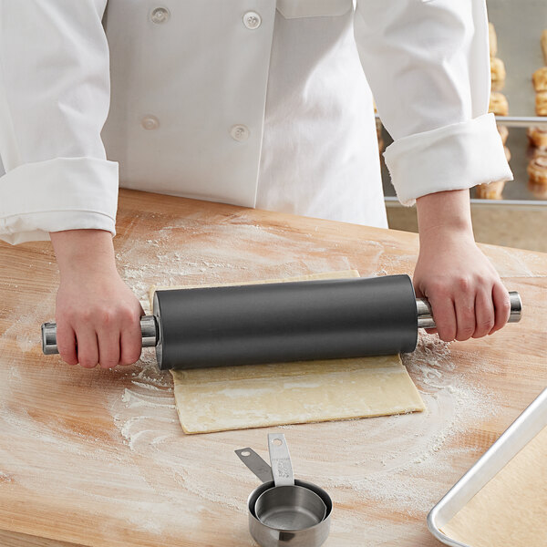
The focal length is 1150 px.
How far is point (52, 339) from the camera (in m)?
1.10
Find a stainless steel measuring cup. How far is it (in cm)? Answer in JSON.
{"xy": [284, 501], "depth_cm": 95.4}
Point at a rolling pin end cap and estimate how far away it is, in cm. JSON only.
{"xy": [49, 338], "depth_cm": 110.4}
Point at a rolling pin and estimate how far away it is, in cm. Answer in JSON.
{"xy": [283, 323], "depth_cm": 111.3}
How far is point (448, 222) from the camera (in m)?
1.23
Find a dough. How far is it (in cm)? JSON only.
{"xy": [293, 387], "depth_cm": 111.2}
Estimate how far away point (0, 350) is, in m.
1.16
